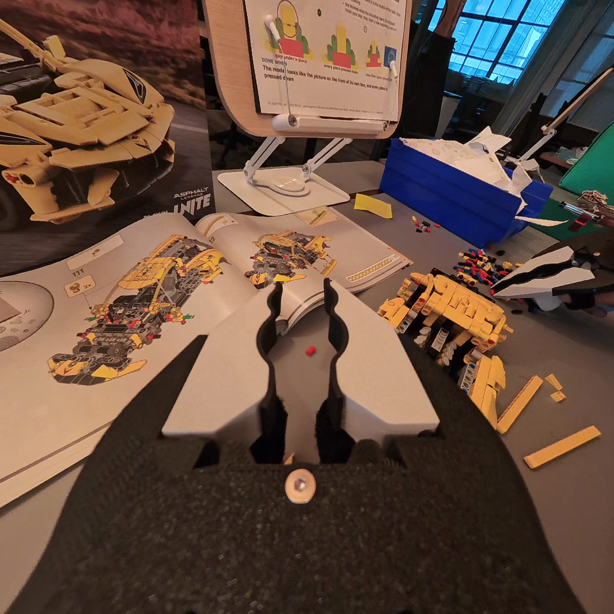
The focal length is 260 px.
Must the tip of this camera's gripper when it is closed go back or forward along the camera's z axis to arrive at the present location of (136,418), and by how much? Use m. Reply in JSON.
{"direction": "back", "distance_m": 0.087}

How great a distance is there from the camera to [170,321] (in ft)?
0.714

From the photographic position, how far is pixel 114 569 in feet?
0.131

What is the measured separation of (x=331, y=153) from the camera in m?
0.481

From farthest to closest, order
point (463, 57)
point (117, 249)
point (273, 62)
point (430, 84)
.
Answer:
1. point (463, 57)
2. point (430, 84)
3. point (273, 62)
4. point (117, 249)

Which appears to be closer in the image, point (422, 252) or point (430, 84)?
point (422, 252)

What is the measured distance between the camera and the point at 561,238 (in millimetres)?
639

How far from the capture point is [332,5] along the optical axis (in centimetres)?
31.4

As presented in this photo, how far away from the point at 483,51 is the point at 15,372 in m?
7.670

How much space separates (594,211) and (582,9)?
6958 mm

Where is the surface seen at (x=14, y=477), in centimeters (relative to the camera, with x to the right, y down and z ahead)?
(-16.5, 9.6, 14.5)

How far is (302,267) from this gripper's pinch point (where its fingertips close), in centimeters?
15.0

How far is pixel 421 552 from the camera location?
4.2 cm

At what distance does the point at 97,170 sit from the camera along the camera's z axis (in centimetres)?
24.5

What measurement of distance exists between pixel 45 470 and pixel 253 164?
44.5 centimetres

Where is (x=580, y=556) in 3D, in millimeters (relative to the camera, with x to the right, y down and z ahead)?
(189, 172, 177)

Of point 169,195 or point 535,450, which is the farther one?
point 169,195

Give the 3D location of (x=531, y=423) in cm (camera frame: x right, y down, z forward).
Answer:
(21.2, 11.0, 24.4)

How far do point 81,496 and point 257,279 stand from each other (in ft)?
0.763

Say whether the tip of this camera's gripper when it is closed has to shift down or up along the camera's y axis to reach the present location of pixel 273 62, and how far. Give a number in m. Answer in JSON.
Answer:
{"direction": "up", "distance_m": 0.262}

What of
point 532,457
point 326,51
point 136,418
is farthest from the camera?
point 326,51

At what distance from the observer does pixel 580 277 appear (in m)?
0.318

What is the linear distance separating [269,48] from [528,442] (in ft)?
1.557

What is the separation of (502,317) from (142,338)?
1.051 ft

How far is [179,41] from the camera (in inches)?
9.60

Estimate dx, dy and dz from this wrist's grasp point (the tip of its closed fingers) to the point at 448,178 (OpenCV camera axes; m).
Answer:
(0.266, -0.227, 0.330)

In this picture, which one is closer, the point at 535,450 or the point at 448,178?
the point at 535,450
